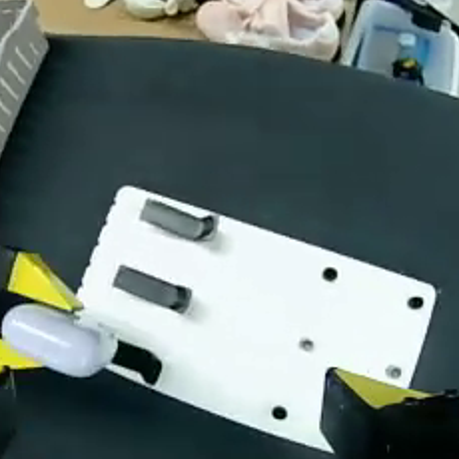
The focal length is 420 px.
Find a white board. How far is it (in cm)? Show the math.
Position in the image: (300, 316)
Opposite edges: (218, 415), (279, 235)
Span in pixels = √((279 - 218)² + (415 - 235)²) = 190 px
Physical span ≈ 15.9 cm
Depth = focal length × physical span / span in pixels = 420 × 15.9 / 190 = 35.1 cm
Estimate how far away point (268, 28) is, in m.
0.606
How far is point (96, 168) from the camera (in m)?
0.409
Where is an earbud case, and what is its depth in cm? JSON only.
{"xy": [54, 342], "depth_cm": 17.0}
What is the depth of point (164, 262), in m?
0.362
